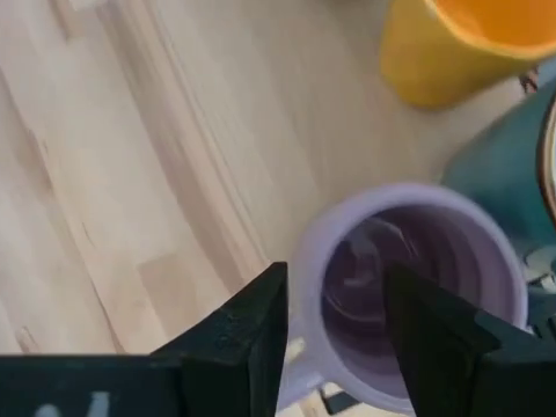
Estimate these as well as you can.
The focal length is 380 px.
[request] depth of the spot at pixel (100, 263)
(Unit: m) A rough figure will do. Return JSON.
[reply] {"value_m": 0.39}
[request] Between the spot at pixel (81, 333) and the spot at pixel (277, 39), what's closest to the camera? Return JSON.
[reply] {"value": "spot at pixel (277, 39)"}
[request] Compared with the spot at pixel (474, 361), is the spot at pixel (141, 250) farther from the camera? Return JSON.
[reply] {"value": true}
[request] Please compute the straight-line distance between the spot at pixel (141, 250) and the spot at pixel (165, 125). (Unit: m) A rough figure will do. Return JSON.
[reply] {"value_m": 0.13}
